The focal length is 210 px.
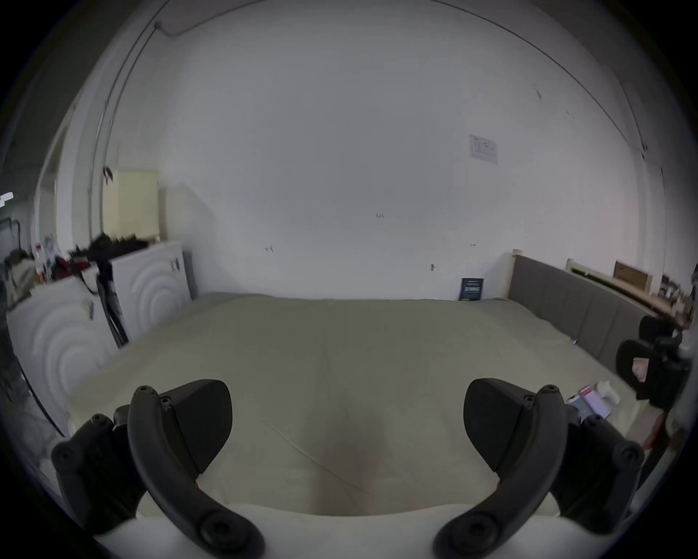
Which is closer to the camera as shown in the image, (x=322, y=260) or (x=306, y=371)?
(x=306, y=371)

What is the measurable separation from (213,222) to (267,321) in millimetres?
786

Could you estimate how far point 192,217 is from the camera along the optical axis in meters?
1.090

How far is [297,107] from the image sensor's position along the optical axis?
2.969 feet

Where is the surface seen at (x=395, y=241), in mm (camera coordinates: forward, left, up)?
(1142, -263, 221)

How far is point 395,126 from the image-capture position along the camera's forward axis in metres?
0.949

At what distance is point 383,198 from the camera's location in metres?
1.076

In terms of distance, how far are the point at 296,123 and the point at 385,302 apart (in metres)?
1.144

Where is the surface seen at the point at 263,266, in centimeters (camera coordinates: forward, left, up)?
(118.3, 52.3, 8.4)

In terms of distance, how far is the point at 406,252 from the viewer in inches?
45.65

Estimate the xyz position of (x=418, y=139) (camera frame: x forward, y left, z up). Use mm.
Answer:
(970, -400, 808)

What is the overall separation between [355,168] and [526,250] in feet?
4.329

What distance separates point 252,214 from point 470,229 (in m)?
1.316

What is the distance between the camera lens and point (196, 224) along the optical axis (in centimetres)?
110.5

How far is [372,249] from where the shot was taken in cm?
115.5

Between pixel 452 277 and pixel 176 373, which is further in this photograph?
pixel 452 277

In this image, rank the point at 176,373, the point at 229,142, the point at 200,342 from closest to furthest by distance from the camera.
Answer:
1. the point at 176,373
2. the point at 200,342
3. the point at 229,142

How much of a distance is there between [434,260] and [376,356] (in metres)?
0.768

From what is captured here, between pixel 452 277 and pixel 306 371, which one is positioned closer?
pixel 306 371

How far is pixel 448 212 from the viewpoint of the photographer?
1.090 m

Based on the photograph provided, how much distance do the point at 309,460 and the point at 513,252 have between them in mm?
1535

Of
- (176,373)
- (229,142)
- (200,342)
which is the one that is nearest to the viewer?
(176,373)

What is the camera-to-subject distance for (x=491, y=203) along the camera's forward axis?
1.058 metres
